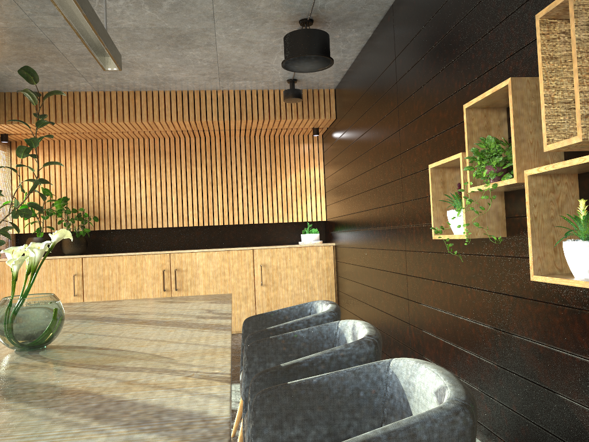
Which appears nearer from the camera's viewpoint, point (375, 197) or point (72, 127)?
point (375, 197)

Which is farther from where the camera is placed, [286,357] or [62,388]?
[286,357]

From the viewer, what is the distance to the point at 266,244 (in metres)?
8.47

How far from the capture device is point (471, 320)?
11.2ft

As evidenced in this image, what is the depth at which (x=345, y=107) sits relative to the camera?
6.71 meters

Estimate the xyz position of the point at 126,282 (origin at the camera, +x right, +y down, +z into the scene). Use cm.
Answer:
(-244, 89, 740)

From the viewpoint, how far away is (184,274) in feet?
24.6

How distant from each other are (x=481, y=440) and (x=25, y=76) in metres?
5.38

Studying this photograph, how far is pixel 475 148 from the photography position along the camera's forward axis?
261 cm

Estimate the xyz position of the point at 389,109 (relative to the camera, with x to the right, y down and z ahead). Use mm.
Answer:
(913, -1080, 4922)

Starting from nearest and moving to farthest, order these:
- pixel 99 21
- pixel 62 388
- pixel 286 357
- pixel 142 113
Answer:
pixel 62 388 → pixel 286 357 → pixel 99 21 → pixel 142 113

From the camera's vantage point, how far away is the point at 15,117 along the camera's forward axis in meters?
6.80

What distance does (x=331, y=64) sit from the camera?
5.00 metres

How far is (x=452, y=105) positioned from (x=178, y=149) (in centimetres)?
551

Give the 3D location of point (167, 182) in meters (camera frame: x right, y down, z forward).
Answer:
(-2.03, -0.62, 8.12)

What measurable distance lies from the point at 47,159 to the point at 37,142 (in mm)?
2827

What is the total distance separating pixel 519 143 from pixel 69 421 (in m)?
2.11

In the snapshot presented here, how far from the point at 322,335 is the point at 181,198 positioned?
5819mm

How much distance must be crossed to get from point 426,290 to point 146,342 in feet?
8.26

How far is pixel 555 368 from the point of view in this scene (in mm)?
2505

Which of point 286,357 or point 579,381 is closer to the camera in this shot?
point 579,381

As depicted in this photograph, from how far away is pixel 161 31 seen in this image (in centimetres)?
510

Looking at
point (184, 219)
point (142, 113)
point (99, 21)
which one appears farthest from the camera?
point (184, 219)
